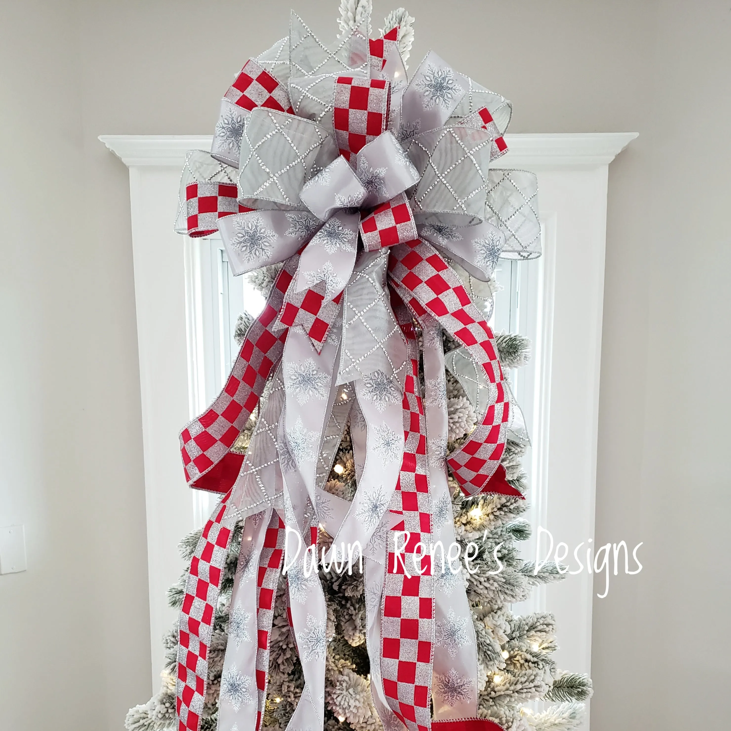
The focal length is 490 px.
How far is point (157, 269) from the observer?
1.19m

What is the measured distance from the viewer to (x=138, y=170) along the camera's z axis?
1.15m

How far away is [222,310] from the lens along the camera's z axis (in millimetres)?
1262

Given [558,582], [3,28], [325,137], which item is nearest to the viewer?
[325,137]

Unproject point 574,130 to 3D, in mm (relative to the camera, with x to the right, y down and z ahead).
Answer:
(495, -559, 1175)

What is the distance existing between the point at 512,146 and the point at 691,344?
62 cm

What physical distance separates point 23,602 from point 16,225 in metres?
0.84

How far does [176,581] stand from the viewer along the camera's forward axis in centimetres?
123

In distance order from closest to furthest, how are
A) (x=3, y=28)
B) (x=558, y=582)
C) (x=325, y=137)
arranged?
(x=325, y=137) → (x=3, y=28) → (x=558, y=582)

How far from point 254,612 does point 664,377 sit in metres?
1.10

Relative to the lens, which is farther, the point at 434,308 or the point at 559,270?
the point at 559,270

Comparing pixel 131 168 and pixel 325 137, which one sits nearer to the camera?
pixel 325 137

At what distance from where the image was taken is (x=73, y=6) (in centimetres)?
113

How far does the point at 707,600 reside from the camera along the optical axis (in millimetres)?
1136

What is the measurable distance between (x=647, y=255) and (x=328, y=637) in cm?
112

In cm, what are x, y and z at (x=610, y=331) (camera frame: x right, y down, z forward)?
(61, -9, 123)

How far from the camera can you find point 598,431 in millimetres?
1250

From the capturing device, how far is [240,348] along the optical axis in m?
0.56

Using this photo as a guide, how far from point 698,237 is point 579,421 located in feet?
1.62

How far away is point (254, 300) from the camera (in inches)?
49.4

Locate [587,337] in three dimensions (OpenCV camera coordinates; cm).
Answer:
(54, -7, 121)

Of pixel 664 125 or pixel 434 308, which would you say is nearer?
pixel 434 308

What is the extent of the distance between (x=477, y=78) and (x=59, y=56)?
0.96 m
